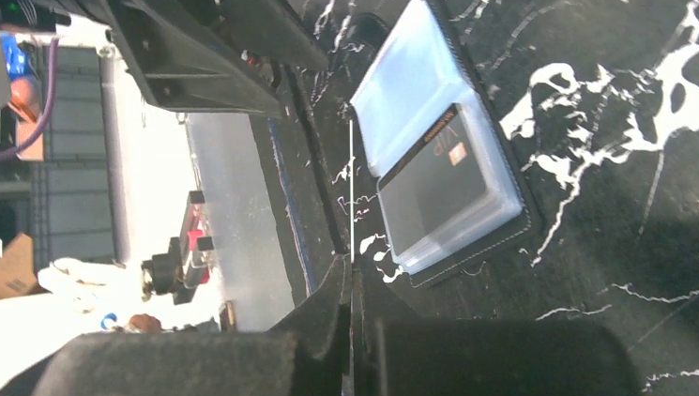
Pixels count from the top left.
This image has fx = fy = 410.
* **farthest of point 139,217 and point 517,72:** point 139,217
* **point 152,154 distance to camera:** 212 cm
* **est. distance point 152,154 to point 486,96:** 221 cm
